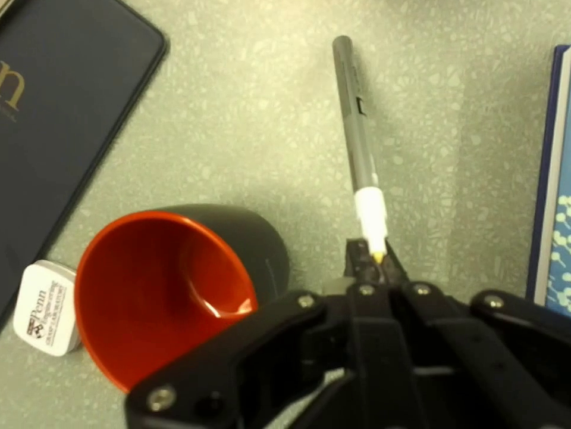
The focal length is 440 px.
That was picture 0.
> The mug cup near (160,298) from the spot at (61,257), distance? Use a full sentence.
The direct distance between the mug cup near (160,298) and the spot at (61,257) works out to 10cm.
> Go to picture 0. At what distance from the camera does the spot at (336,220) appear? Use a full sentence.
Along the camera's viewing axis, the spot at (336,220) is 25cm out.
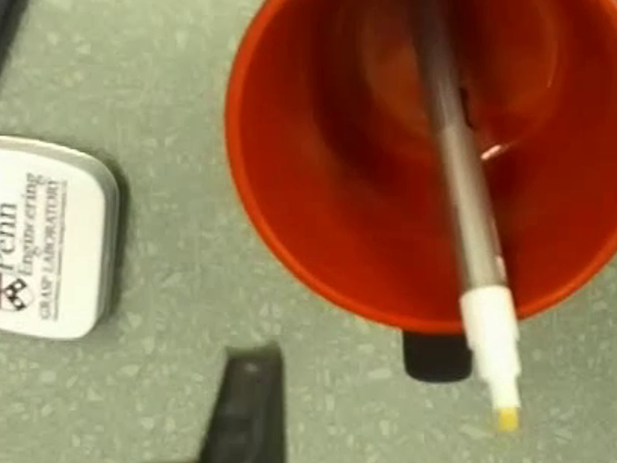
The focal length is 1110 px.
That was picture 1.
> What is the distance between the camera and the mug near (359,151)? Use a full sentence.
In camera coordinates, the mug near (359,151) has a depth of 30cm.
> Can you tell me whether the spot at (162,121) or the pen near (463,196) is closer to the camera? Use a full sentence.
Of the two, the spot at (162,121) and the pen near (463,196), the one nearest the camera is the pen near (463,196).
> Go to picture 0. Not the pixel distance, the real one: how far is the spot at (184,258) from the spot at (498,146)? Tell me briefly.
Straight-line distance, the spot at (184,258) to the spot at (498,146): 19cm.
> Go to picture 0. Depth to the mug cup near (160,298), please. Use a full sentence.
In camera coordinates, the mug cup near (160,298) has a depth of 25cm.
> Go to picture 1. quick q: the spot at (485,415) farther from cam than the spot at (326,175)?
Yep
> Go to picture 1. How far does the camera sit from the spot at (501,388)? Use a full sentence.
The spot at (501,388) has a depth from the camera of 22cm.
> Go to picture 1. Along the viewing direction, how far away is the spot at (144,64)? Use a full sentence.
From where the picture was taken, the spot at (144,64) is about 32cm away.
